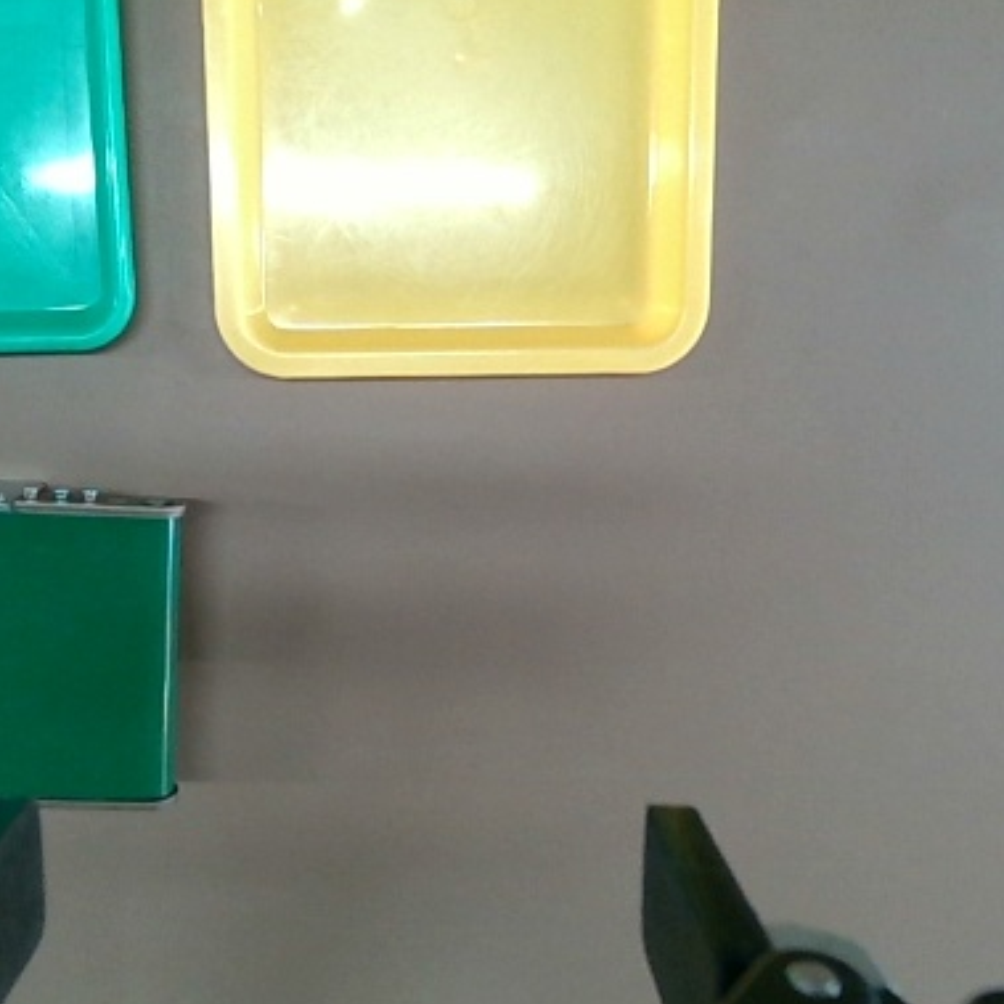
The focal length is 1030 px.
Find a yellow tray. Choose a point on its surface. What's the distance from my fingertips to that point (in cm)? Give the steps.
Where the fingertips would meet: pixel (352, 830), depth ≈ 16.4 cm
Yellow tray: pixel (462, 9), depth ≈ 54.4 cm
Ahead = object depth - fingertip depth = 54.4 - 16.4 = 38.0 cm
Right of the fingertips ≈ 3.3 cm
Down from the fingertips ≈ -29.8 cm
Total distance = sqrt(ahead^2 + right^2 + down^2) = sqrt(38.0^2 + 3.3^2 + (-29.8)^2) = 48.4 cm
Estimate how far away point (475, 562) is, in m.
0.591
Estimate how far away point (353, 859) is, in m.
0.614
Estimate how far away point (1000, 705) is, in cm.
63.1
